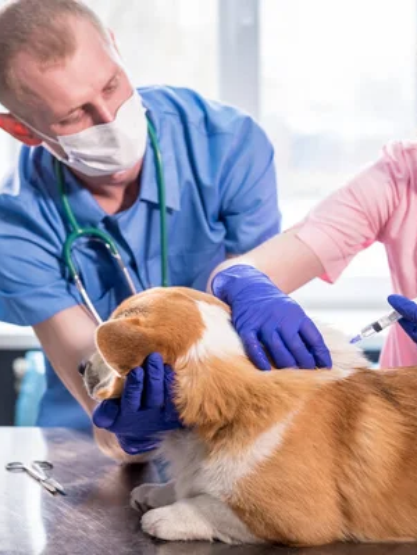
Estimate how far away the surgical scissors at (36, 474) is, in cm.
167.1
